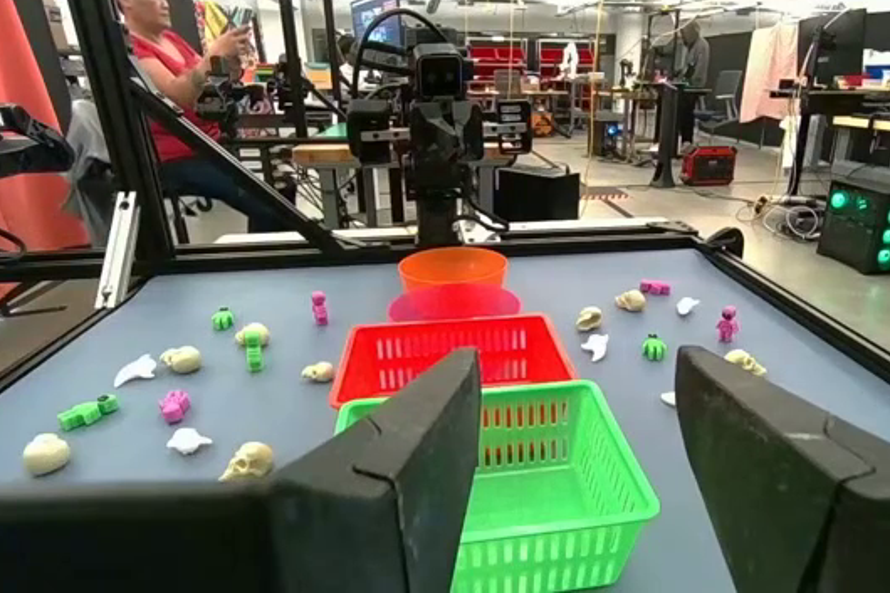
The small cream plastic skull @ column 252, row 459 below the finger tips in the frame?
Yes.

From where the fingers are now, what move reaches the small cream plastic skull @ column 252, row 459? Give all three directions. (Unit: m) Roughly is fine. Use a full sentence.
Reaching the small cream plastic skull @ column 252, row 459 means the fingers travel 0.18 m to the left, 0.16 m down and 0.18 m forward.

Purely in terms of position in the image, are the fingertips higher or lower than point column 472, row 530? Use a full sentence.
The fingertips are higher in the image.

